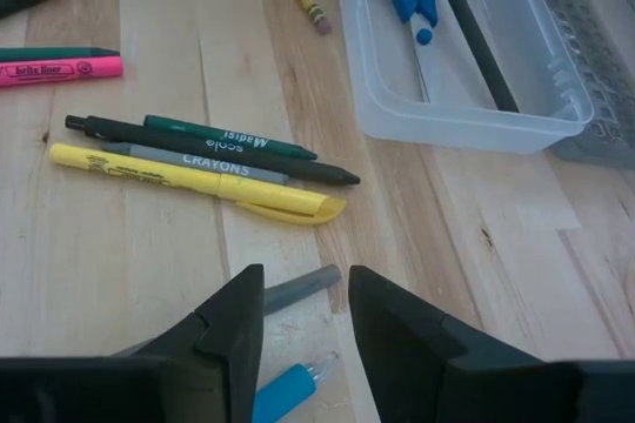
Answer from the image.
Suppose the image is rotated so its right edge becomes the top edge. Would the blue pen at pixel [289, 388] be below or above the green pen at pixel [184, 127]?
above
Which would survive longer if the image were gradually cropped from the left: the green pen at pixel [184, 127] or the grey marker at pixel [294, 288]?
the grey marker
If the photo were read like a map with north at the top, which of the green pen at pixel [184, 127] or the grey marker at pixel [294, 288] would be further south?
the grey marker
